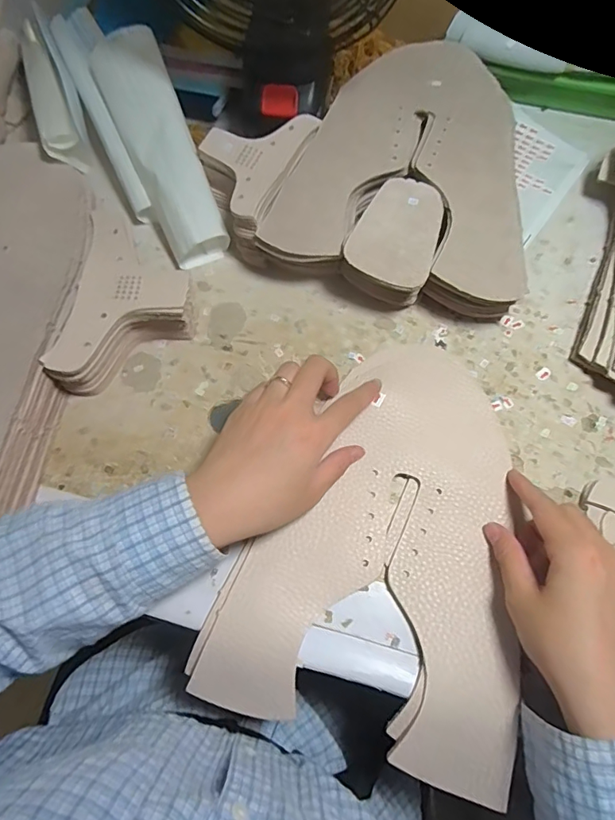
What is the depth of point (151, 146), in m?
0.388
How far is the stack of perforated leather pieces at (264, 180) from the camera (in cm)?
40.8
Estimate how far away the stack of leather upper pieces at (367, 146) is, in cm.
40.7
